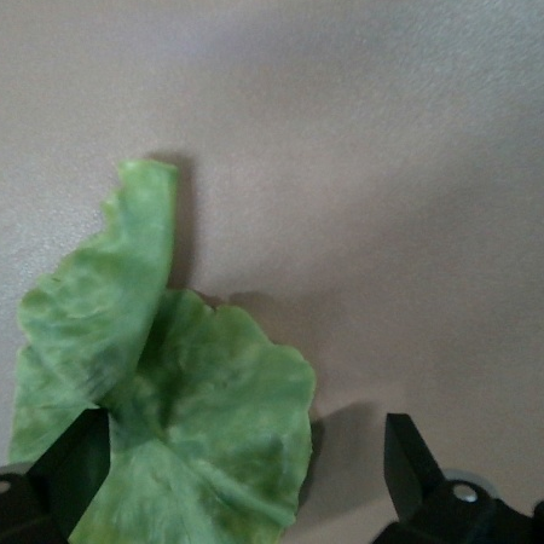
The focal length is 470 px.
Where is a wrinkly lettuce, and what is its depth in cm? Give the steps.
Pixel: (207, 399)
Opposite edges: (24, 347), (305, 362)
Span in pixels = sqrt((305 - 24)^2 + (362 - 347)^2) = 281 px
Physical span ≈ 9.1 cm
Depth = focal length * physical span / span in pixels = 470 * 9.1 / 281 = 15.2 cm
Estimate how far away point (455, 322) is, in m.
0.151
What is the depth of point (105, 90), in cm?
13.9
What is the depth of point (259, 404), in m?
0.152
